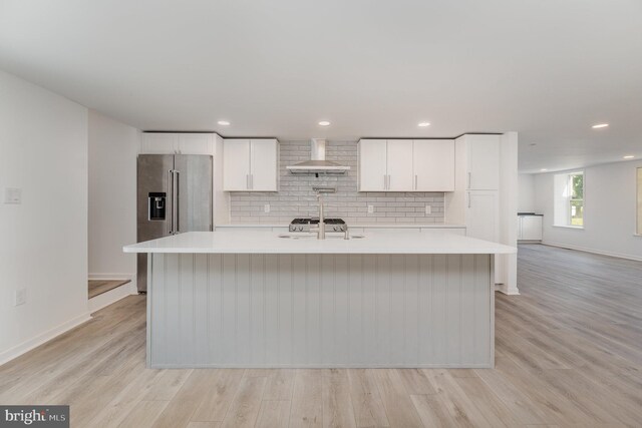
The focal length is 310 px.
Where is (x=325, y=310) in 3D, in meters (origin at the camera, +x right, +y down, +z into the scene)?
(0.03, 0.74, 2.35)

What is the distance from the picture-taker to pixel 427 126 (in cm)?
394

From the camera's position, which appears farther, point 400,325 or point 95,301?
point 95,301

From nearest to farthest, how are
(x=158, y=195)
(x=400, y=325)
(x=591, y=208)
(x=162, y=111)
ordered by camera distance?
1. (x=400, y=325)
2. (x=162, y=111)
3. (x=158, y=195)
4. (x=591, y=208)

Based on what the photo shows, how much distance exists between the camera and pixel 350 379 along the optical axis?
217 cm

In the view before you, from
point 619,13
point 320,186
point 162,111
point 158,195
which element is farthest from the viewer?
point 320,186

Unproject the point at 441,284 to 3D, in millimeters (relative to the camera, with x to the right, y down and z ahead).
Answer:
(919, 534, 2332)

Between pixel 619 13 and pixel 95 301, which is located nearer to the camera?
pixel 619 13

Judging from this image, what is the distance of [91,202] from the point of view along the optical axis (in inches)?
169

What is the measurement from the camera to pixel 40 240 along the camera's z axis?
2.76 metres

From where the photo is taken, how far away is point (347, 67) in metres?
2.30

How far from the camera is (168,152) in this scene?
14.0 feet

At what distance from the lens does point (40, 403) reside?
190cm

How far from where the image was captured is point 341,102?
306 cm

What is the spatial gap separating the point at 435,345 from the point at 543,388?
696mm

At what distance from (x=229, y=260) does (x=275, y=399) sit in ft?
3.29

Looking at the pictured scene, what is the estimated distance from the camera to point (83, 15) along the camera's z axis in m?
1.69

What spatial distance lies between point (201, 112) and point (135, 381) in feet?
8.69

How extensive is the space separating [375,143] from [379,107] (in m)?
1.35

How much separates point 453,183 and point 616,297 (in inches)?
100

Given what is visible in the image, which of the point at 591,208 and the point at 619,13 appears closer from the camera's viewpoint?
the point at 619,13

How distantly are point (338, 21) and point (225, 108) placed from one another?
1920 mm

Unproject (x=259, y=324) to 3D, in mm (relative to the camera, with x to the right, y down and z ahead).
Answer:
(-471, 842, 2342)
